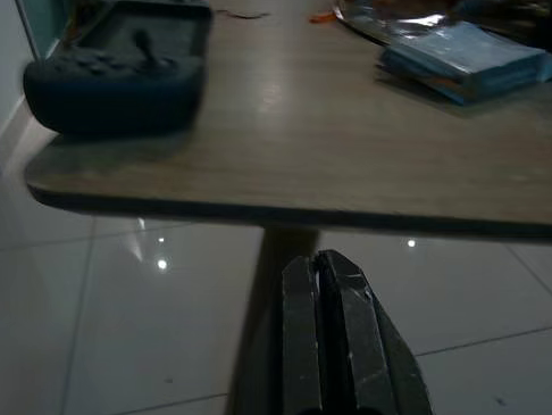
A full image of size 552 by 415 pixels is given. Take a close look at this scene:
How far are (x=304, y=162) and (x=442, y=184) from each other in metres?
0.073

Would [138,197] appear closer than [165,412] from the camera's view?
Yes

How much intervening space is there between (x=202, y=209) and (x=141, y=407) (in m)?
0.861

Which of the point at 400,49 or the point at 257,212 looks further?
the point at 400,49

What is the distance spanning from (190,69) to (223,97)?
52mm

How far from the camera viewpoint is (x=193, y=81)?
273mm

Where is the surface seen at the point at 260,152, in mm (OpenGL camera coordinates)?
(-8, 31, -265)

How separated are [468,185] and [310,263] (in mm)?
171

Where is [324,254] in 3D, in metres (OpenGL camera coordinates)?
(0.010, -0.010, -0.098)

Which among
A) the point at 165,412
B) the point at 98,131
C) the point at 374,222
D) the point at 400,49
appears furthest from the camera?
the point at 165,412

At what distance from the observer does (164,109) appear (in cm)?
27.1

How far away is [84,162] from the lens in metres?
0.256

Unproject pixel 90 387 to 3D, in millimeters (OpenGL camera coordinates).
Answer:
(-389, -377, -988)

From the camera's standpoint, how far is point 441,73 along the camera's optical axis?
317mm

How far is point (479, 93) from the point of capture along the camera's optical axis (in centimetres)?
32.1

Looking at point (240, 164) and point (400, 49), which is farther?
point (400, 49)

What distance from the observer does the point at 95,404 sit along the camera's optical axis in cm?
95.8

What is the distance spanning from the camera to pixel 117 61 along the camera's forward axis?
267 millimetres

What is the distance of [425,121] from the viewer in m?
0.300

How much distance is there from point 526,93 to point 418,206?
0.593 feet

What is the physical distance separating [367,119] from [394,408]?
0.835 ft

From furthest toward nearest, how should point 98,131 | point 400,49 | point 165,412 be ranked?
point 165,412, point 400,49, point 98,131

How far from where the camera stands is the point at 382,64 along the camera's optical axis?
35.2 cm
